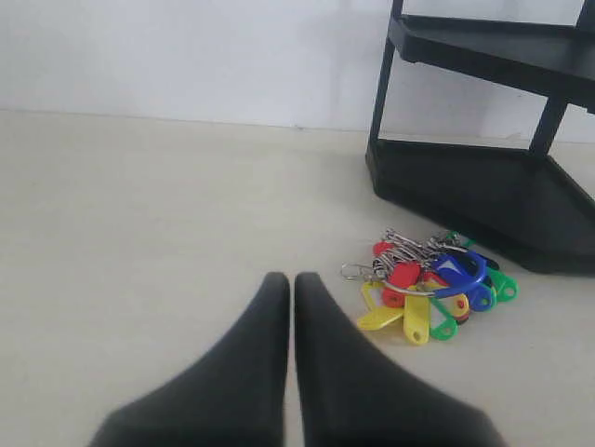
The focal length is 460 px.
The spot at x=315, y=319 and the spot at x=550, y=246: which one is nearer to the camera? spot at x=315, y=319
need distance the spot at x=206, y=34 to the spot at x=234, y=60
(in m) 0.049
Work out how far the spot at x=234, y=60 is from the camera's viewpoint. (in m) 0.641
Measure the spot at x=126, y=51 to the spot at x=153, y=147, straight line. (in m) 0.144
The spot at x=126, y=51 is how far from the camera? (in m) 0.633
